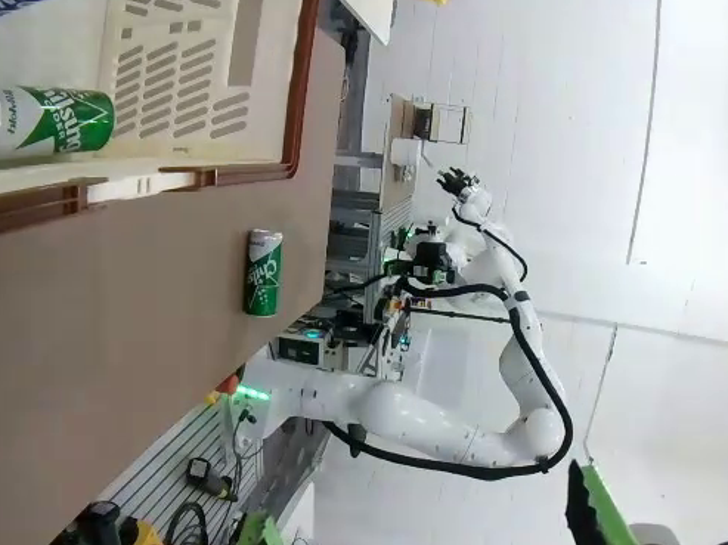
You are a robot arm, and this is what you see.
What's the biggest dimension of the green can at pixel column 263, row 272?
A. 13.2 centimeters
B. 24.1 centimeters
A.
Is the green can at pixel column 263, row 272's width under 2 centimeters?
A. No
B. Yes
A.
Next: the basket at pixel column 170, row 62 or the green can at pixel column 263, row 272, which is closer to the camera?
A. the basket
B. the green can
A.
